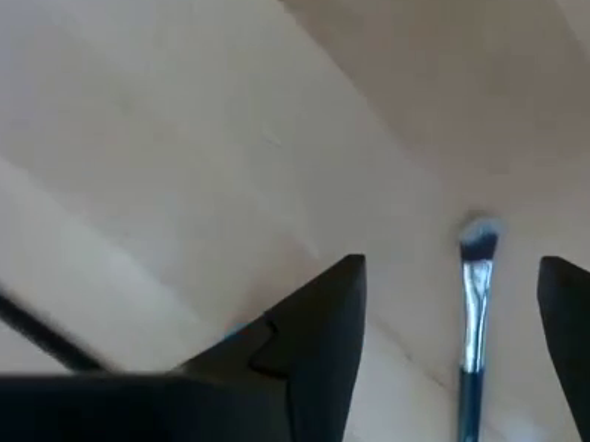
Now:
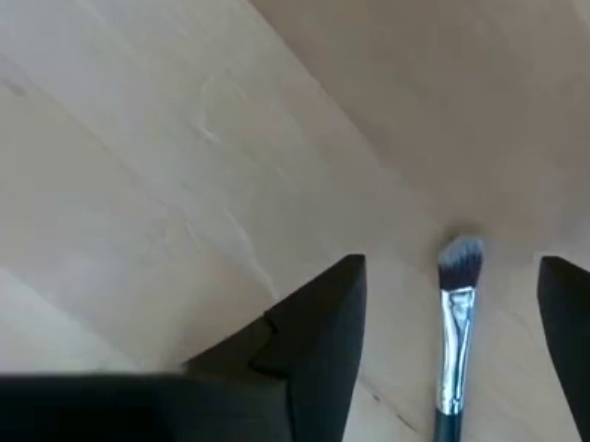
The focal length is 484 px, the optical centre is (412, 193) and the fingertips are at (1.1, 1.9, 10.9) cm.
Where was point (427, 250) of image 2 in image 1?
[450, 228]
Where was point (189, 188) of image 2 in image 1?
[253, 178]
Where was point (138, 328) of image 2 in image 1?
[212, 294]
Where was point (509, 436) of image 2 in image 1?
[525, 393]
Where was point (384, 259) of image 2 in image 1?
[412, 236]
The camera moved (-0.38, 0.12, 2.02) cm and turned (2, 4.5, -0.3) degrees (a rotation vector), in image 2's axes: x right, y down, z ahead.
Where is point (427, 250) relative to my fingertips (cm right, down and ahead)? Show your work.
Match in image 1: (450, 228)
Lens distortion: small
Corrected for the turn = (450, 228) rotated by (-2, -4.5, 0.3) degrees = (412, 245)
Parallax in x = 412 - 427 = -15 px
Pixels from centre = 412 - 412 = 0 px
Depth = (focal length · move right - pixels from centre · move ahead) / parallax = (484 · (-0.38) - 0 · 2.02) / (-15) = (-183.92 - 0) / (-15) = -183.92 / (-15) = 12.3 cm
Right of the camera = (x - centre x) · depth / focal length = (427 - 412) · 12.3 / 484 = 0.4 cm
Down from the camera = (y - centre y) · depth / focal length = (250 - 193) · 12.3 / 484 = 1.4 cm
Offset = (right, down, depth) - fingertips = (0.4, 1.4, 12.3) - (1.1, 1.9, 10.9) = (-0.7, -0.5, 1.4) cm
Would closing now pinch that exact spot? maybe
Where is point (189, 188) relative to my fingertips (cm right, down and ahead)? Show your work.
Match in image 1: (253, 178)
Lens distortion: small
Corrected for the turn = (253, 178) rotated by (-2, -4.5, 0.3) degrees = (210, 194)
Parallax in x = 210 - 189 = 21 px
Pixels from centre = 210 - 412 = -202 px
Depth = (focal length · move right - pixels from centre · move ahead) / parallax = (484 · (-0.38) - (-202) · 2.02) / 21 = (-183.92 - (-408.04)) / 21 = 224.12 / 21 = 10.7 cm
Right of the camera = (x - centre x) · depth / focal length = (189 - 412) · 10.7 / 484 = -4.9 cm
Down from the camera = (y - centre y) · depth / focal length = (188 - 193) · 10.7 / 484 = -0.1 cm
Offset = (right, down, depth) - fingertips = (-4.9, -0.1, 10.7) - (1.1, 1.9, 10.9) = (-6.0, -2.0, -0.2) cm
Would closing now pinch that exact spot? no
